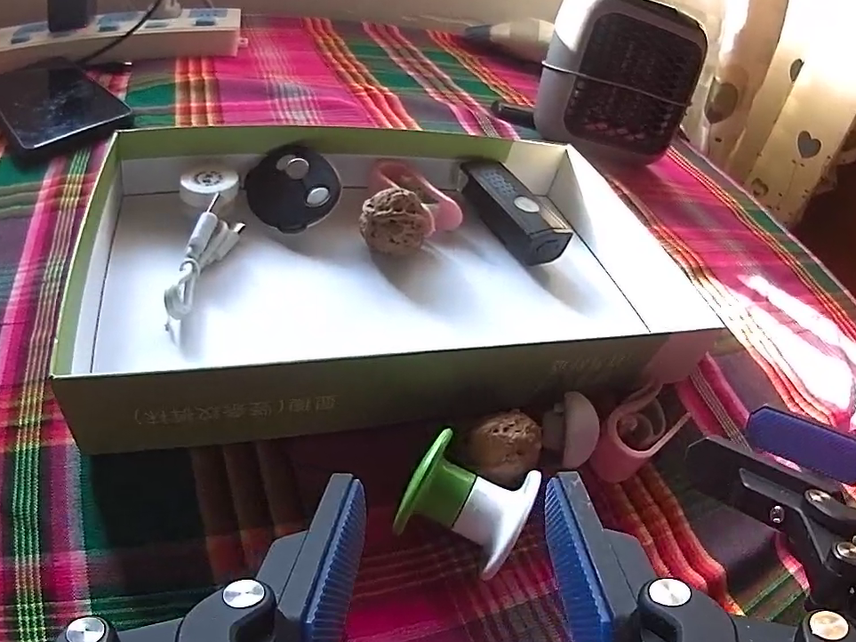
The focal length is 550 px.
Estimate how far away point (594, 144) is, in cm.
37.3
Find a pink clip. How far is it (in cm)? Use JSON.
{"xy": [452, 219], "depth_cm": 25.4}
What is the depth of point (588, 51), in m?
0.323
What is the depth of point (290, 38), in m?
0.431
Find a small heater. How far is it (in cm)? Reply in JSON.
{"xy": [624, 62], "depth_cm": 33.1}
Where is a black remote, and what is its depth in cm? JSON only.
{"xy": [531, 231], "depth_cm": 24.6}
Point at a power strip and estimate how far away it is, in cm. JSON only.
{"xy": [204, 30], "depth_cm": 34.6}
